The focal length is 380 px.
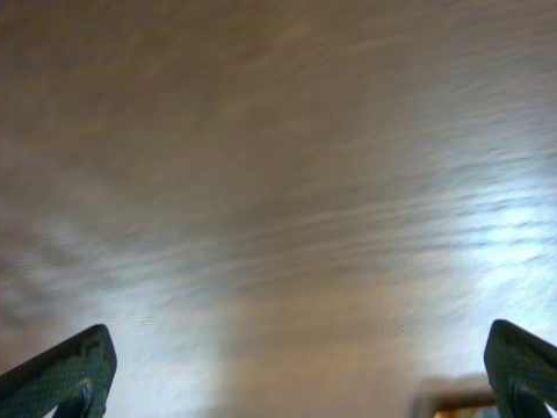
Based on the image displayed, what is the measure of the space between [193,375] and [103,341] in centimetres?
16.3

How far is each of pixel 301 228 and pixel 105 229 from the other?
0.296ft

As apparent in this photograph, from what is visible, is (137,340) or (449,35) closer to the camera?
(449,35)

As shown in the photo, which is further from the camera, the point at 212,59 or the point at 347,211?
the point at 347,211

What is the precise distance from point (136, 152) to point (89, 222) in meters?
0.045

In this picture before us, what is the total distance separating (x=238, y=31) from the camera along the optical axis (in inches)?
5.10

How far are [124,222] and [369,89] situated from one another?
12.1cm

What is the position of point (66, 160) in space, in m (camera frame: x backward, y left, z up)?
(-0.159, 0.086, 0.020)

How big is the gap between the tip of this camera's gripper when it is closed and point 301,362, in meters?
0.147

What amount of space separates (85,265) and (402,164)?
15.8 cm

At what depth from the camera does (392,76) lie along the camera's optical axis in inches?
5.30

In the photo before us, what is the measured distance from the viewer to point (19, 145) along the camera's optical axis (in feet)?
0.513

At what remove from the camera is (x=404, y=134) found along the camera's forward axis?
14.6 centimetres

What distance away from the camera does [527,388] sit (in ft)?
0.249

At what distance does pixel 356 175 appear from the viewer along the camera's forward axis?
15.8cm

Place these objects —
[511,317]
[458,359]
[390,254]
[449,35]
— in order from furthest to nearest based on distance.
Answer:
[458,359]
[511,317]
[390,254]
[449,35]

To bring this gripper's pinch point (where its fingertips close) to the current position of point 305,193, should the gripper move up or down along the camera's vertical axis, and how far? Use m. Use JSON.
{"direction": "up", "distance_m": 0.041}

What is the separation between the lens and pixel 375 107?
0.141 meters

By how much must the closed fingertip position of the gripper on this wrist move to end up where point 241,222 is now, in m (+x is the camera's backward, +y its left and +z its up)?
(-0.078, 0.022, 0.028)

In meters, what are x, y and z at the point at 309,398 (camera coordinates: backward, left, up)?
(-0.251, -0.021, -0.127)

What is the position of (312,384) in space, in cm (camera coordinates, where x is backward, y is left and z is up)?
(-24.2, -2.3, -11.4)

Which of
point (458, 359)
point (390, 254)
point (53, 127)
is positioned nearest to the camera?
point (53, 127)

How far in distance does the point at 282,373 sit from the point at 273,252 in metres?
0.098

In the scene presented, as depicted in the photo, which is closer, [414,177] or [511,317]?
[414,177]

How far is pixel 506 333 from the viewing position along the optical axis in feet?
0.273

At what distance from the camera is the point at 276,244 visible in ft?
0.589

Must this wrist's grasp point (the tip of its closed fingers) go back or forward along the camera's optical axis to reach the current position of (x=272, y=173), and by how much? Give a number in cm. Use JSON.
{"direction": "forward", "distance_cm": 6.4}
